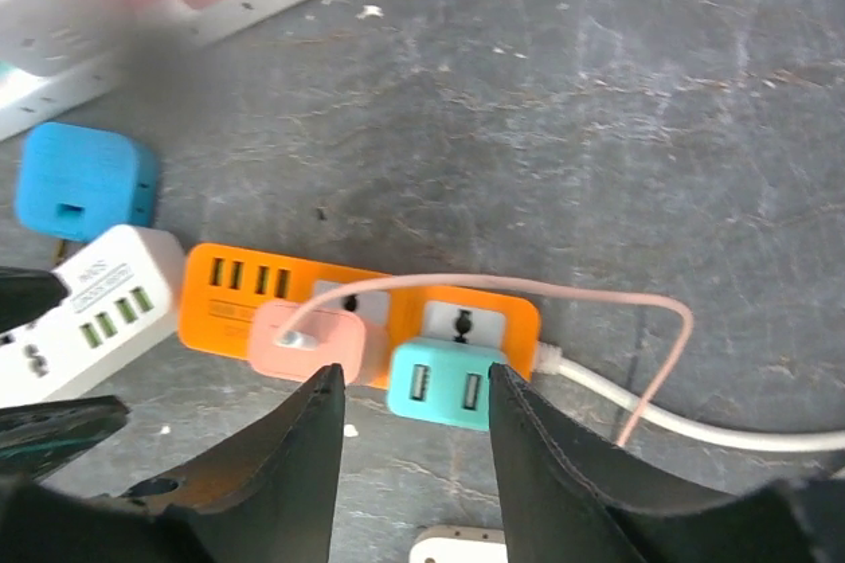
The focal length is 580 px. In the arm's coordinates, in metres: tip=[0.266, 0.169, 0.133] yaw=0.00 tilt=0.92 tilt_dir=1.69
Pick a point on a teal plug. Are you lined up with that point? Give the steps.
Teal plug: at (438, 371)
Spot straight below the gripper: (442, 363)
Gap right in the picture ≈ -0.001 m
Gap up in the picture ≈ -0.003 m
Picture right, in the arm's axes = (cos(yaw), sin(yaw)) = (cos(0.00), sin(0.00)) = (1.000, 0.000)
Picture up, in the arm's axes = (-sin(yaw), cos(yaw)) = (0.000, 1.000)
Move = gap right × picture right + gap up × picture up = -0.001 × (1.000, 0.000) + (-0.003) × (0.000, 1.000) = (-0.001, -0.003) m
Goal = tip + move = (0.266, 0.169) + (-0.001, -0.003) = (0.265, 0.166) m
Length of the move = √((-0.001)² + (-0.003)²) = 0.003 m
Lined up (within 0.02 m)? 0.003 < 0.02, so yes
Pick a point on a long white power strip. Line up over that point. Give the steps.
Long white power strip: at (42, 362)
Spot straight below the gripper: (442, 363)
Gap right in the picture ≈ -0.197 m
Gap up in the picture ≈ -0.005 m
Picture right, in the arm's axes = (cos(yaw), sin(yaw)) = (cos(0.00), sin(0.00)) = (1.000, 0.000)
Picture up, in the arm's axes = (-sin(yaw), cos(yaw)) = (0.000, 1.000)
Move = gap right × picture right + gap up × picture up = -0.197 × (1.000, 0.000) + (-0.005) × (0.000, 1.000) = (-0.197, -0.005) m
Goal = tip + move = (0.266, 0.169) + (-0.197, -0.005) = (0.069, 0.164) m
Length of the move = √((-0.197)² + (-0.005)²) = 0.197 m
Lined up already (within 0.02 m)? 0.197 ≥ 0.02, so no
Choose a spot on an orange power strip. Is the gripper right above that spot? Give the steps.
Orange power strip: at (237, 277)
Spot straight below the gripper: (442, 363)
Gap right in the picture ≈ -0.097 m
Gap up in the picture ≈ 0.034 m
Picture right, in the arm's axes = (cos(yaw), sin(yaw)) = (cos(0.00), sin(0.00)) = (1.000, 0.000)
Picture up, in the arm's axes = (-sin(yaw), cos(yaw)) = (0.000, 1.000)
Move = gap right × picture right + gap up × picture up = -0.097 × (1.000, 0.000) + 0.034 × (0.000, 1.000) = (-0.097, 0.034) m
Goal = tip + move = (0.266, 0.169) + (-0.097, 0.034) = (0.169, 0.203) m
Length of the move = √((-0.097)² + 0.034²) = 0.103 m
Lined up (within 0.02 m)? 0.103 ≥ 0.02, so no
